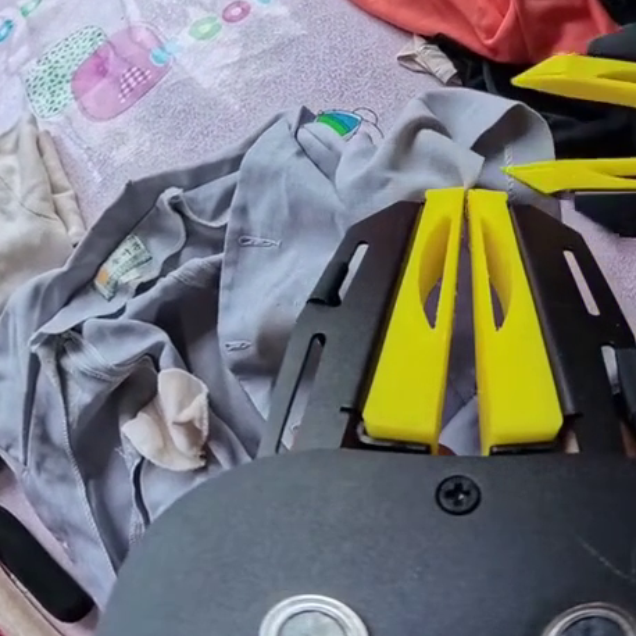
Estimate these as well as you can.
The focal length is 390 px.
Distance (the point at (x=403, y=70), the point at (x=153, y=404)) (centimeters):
41.3
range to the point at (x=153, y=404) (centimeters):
34.2
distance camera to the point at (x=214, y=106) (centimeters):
37.0
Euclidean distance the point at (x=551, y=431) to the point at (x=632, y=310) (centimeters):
39.1
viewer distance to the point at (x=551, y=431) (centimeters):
6.1
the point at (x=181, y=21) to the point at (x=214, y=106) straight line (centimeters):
14.6
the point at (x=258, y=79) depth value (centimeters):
36.9
